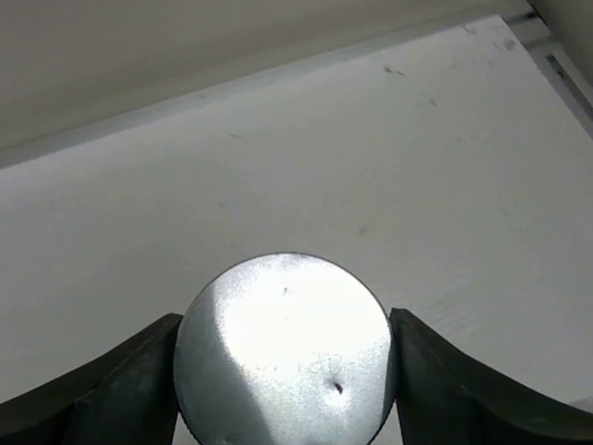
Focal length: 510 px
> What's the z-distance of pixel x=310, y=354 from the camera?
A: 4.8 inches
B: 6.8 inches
A
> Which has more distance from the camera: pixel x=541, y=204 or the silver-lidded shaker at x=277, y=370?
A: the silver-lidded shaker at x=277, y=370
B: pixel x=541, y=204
B
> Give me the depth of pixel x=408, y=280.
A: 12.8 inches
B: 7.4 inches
A
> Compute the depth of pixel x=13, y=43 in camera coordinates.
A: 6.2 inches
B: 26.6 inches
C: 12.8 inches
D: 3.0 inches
C
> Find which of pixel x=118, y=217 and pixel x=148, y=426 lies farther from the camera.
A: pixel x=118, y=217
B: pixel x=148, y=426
A
